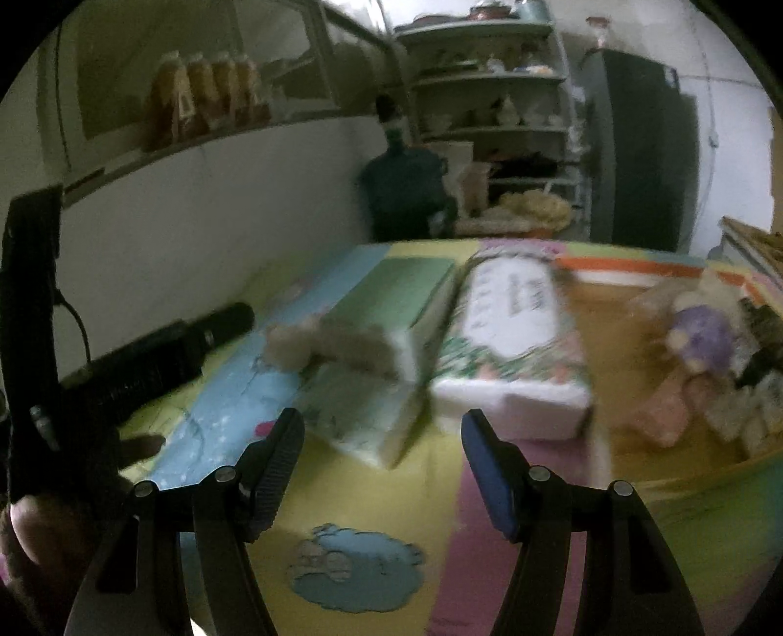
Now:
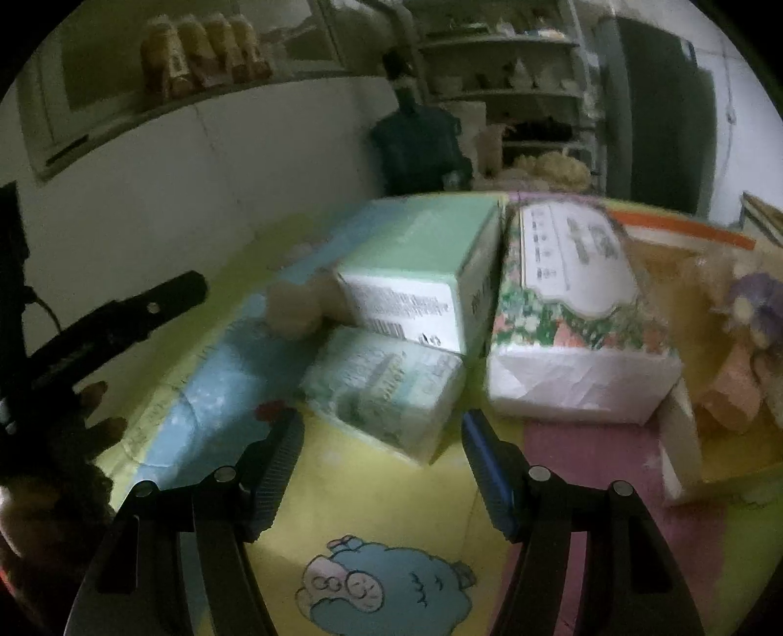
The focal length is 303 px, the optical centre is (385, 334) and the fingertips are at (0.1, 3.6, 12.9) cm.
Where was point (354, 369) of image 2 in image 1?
[335, 395]
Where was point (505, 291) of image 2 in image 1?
[448, 338]
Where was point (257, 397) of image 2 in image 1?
[256, 417]
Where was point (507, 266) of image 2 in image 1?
[453, 318]
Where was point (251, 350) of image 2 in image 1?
[251, 379]
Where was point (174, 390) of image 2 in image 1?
[181, 409]
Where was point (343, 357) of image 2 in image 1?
[327, 386]
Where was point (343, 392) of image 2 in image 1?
[326, 412]
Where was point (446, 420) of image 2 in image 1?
[405, 436]
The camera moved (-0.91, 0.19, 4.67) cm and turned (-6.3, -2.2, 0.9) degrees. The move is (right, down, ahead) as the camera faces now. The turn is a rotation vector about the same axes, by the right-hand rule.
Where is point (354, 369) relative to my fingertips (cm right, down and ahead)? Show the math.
Match in image 1: (335, 395)
Lens distortion: small
Without the rotation = (335, 395) rotated by (6.3, 2.2, -0.9) degrees = (348, 361)
Disparity in y = 361 − 369 = -8 px, too small to triangulate
Estimated depth ≈ 14.7 cm
Right of the camera = (x − centre x) × depth / focal length = (354 − 385) × 14.7 / 303 = -1.5 cm
Down from the camera = (y − centre y) × depth / focal length = (369 − 334) × 14.7 / 303 = 1.7 cm
From the fingertips = (right, down, depth) − fingertips = (-1.5, 1.7, 14.7) − (0.1, 3.6, 12.9) = (-1.6, -1.9, 1.8) cm
Between the fingers? no
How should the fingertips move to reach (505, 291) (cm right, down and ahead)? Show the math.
Match in image 1: (448, 338)
Lens distortion: too large to triangulate
Estimated depth ≈ 12.2 cm
Right of the camera ≈ 5.2 cm
Down from the camera ≈ -1.8 cm
From the fingertips = (right, down, depth) − fingertips = (5.2, -1.8, 12.2) − (0.1, 3.6, 12.9) = (5.1, -5.4, -0.7) cm
Between the fingers? no
